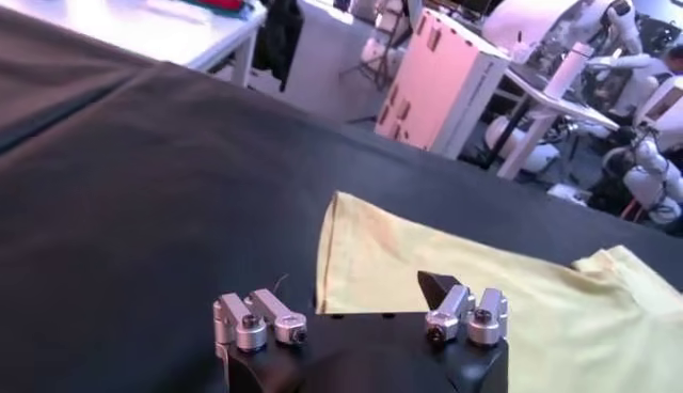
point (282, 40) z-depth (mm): 1733
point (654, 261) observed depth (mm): 533
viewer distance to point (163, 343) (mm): 217
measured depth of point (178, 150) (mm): 365
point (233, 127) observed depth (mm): 432
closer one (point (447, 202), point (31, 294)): point (31, 294)
